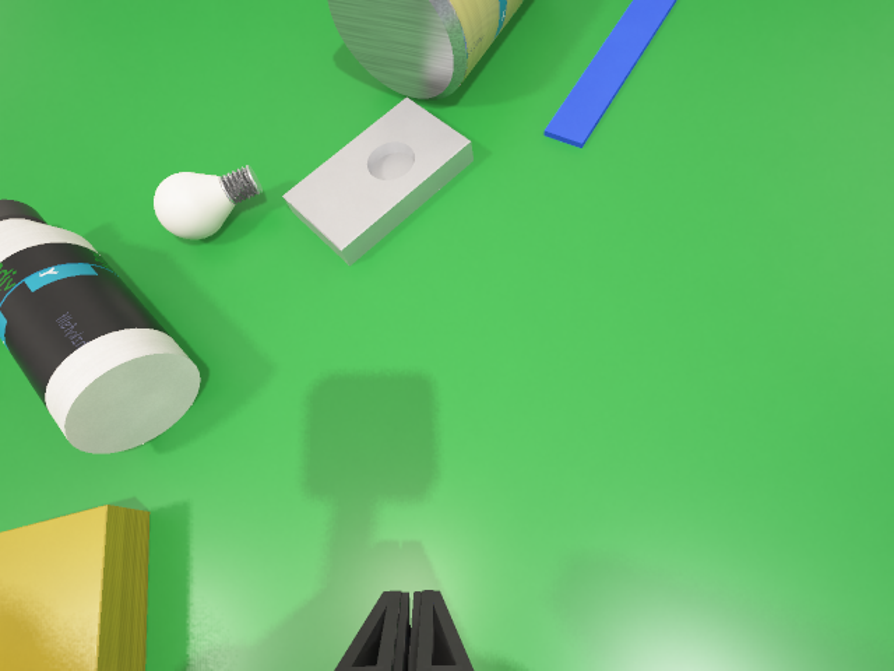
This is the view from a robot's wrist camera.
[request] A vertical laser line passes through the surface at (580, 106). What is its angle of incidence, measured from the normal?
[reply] 0 degrees
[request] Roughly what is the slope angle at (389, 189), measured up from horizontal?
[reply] 0 degrees
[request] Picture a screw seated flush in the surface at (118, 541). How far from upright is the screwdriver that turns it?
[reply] 90 degrees
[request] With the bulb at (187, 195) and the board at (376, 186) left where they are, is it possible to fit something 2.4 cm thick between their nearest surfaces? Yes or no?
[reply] no
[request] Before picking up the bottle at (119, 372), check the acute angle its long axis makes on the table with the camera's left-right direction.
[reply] 44 degrees
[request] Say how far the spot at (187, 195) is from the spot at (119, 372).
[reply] 8.7 cm
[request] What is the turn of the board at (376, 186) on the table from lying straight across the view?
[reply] 43 degrees
